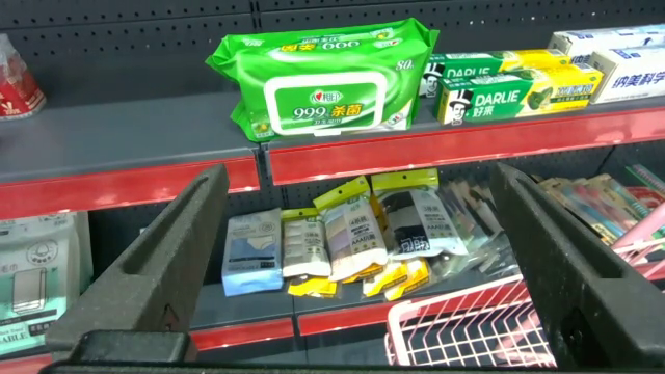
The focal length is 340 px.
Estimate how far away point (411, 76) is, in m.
0.334
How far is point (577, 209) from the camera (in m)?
0.833
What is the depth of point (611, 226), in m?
0.804
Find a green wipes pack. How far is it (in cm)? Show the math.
Position in the image: (328, 79)
Edge pixels: (320, 29), (330, 134)
Span in pixels = √((330 − 320)² + (134 − 29)²) = 105 px
Physical span ≈ 10.7 cm
Distance from the camera = focal length × physical span / span in pixels = 340 × 10.7 / 105 = 34.6 cm
